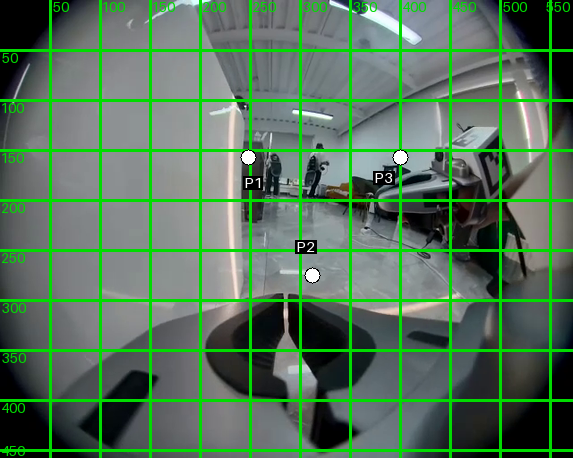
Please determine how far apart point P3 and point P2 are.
My estimate is 3467mm.

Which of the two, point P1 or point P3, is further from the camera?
I think point P3.

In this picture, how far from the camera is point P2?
610mm.

